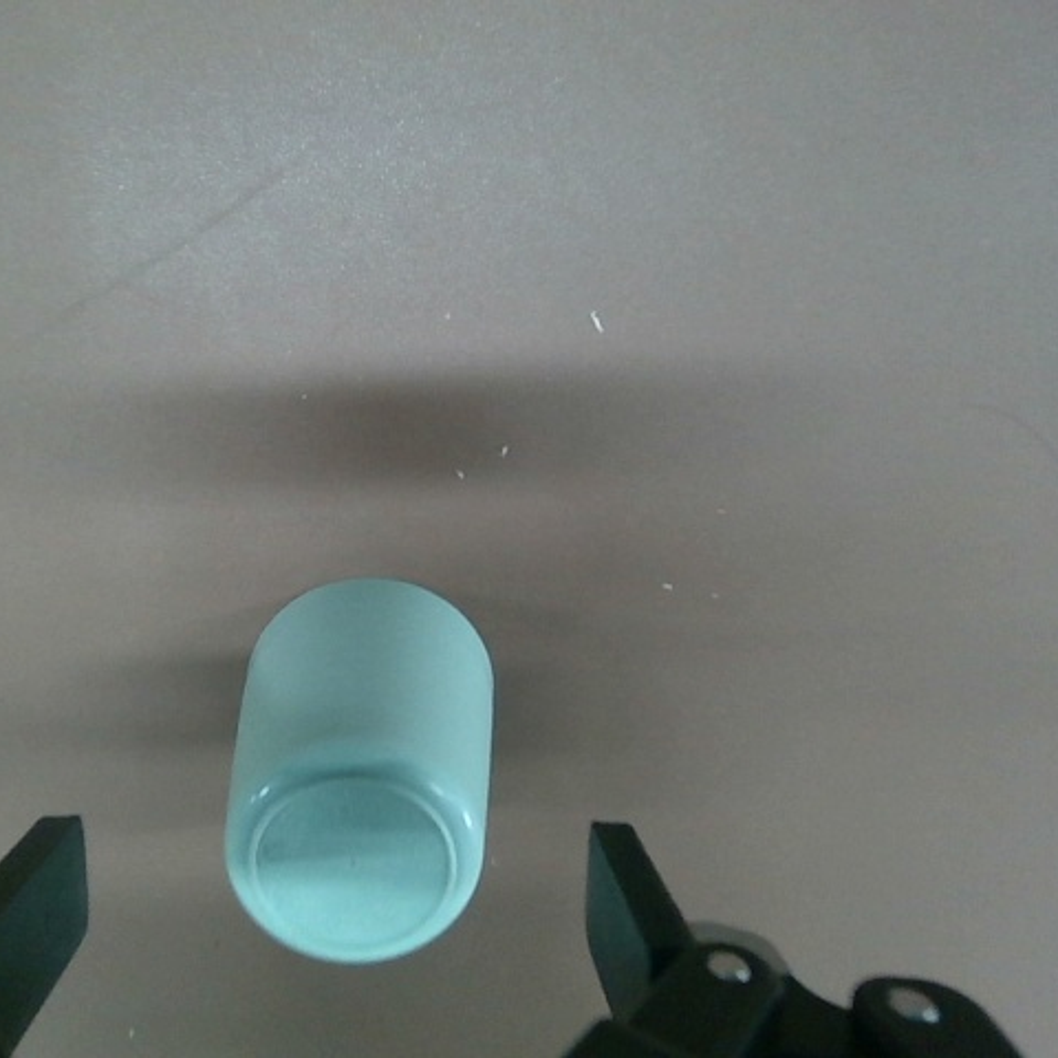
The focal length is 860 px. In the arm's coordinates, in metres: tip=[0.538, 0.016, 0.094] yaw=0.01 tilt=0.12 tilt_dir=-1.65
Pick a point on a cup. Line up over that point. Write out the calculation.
Cup: at (364, 752)
Going straight down, the gripper lands at: (349, 810)
Error right in the picture ≈ 0.003 m
Error up in the picture ≈ 0.011 m
Picture right, in the arm's axes = (cos(yaw), sin(yaw)) = (cos(0.01), sin(0.01)) = (1.000, 0.010)
Picture up, in the arm's axes = (-sin(yaw), cos(yaw)) = (-0.010, 1.000)
Move = error right · picture right + error up · picture up = 0.003 · (1.000, 0.010) + 0.011 · (-0.010, 1.000) = (0.003, 0.011) m
Target = tip + move = (0.538, 0.016) + (0.003, 0.011) = (0.541, 0.027) m
Length of the move = √(0.003² + 0.011²) = 0.011 m
Lined up before the move (within 0.02 m)? 0.011 < 0.02, so yes
